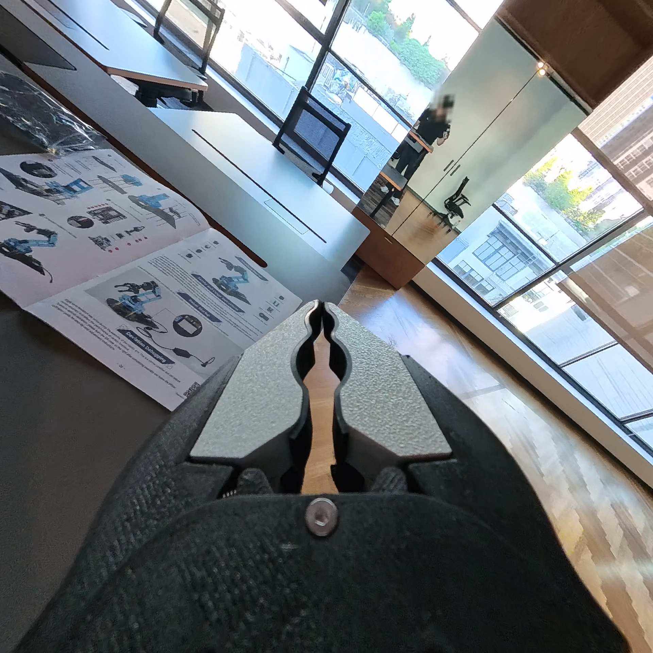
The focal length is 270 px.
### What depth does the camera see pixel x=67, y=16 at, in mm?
1366

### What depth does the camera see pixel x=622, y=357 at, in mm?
3313

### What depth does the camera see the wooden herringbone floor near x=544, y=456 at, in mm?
2853

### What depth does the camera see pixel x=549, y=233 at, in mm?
2897

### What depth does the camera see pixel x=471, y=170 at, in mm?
2319

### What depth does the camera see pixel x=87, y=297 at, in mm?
308

